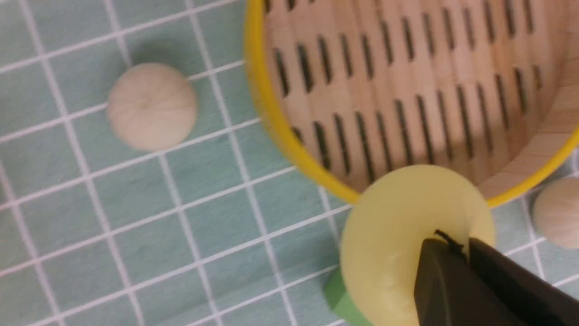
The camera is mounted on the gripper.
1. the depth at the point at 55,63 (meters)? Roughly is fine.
0.26 m
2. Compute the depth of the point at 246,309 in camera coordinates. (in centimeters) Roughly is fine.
29 cm
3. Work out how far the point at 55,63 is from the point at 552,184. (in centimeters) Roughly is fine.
36 cm
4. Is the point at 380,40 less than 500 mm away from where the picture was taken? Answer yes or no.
Yes
